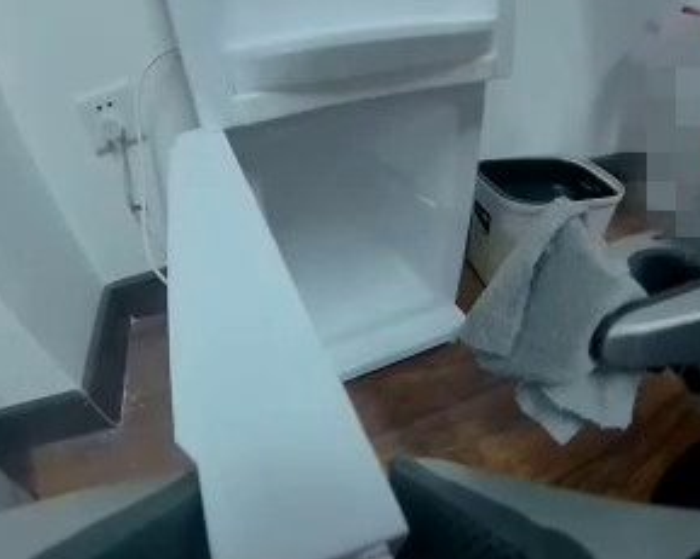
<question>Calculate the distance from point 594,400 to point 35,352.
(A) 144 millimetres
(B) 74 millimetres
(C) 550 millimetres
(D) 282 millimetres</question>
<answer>(C) 550 millimetres</answer>
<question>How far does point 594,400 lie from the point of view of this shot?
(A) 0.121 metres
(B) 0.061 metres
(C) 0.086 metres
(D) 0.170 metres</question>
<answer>(D) 0.170 metres</answer>
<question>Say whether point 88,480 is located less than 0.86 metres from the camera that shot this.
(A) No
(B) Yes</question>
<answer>(B) Yes</answer>
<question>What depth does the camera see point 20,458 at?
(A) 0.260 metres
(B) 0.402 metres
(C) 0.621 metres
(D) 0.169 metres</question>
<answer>(B) 0.402 metres</answer>
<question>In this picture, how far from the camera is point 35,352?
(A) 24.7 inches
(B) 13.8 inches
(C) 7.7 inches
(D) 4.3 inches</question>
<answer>(B) 13.8 inches</answer>
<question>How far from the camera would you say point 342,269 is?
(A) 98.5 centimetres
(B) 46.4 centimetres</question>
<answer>(B) 46.4 centimetres</answer>
